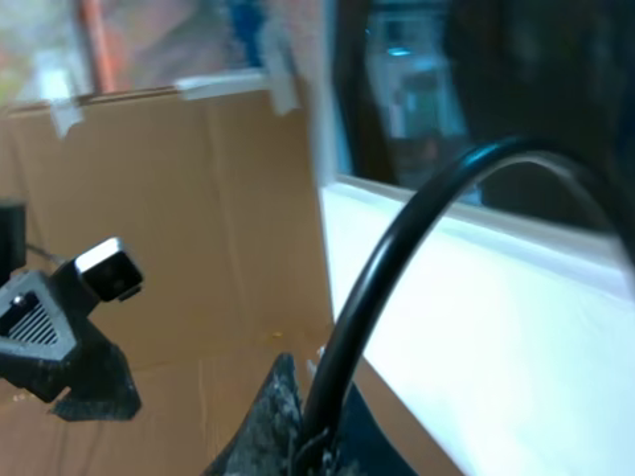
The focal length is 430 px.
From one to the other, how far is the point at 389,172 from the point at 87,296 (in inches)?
22.30

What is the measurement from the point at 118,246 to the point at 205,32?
26.46 inches

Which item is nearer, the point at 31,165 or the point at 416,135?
the point at 416,135

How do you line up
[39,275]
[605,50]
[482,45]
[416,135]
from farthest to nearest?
1. [416,135]
2. [482,45]
3. [605,50]
4. [39,275]

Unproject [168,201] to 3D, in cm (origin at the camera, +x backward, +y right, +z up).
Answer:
(-91.5, -32.2, 7.9)

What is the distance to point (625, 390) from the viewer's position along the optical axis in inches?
13.96

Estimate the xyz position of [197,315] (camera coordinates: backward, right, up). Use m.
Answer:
(-0.990, -0.280, -0.180)

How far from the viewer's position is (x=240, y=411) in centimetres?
79.6

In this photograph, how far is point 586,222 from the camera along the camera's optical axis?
0.393m

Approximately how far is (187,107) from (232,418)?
0.622 m

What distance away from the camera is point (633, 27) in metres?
0.393

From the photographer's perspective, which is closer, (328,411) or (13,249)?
(328,411)

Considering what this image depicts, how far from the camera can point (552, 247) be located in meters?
0.401

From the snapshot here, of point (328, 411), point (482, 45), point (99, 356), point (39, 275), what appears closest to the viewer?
point (328, 411)

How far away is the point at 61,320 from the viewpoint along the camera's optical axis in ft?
0.900

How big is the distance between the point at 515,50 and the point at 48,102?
2.681 ft

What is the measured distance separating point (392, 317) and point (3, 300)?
0.611 metres

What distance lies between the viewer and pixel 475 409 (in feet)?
1.866

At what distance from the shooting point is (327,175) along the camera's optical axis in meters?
0.979

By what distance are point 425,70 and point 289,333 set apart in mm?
678

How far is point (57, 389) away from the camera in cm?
33.3

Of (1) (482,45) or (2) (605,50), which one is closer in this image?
(2) (605,50)

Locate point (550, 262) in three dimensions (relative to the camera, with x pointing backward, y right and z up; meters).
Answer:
(-0.403, 0.215, -0.023)
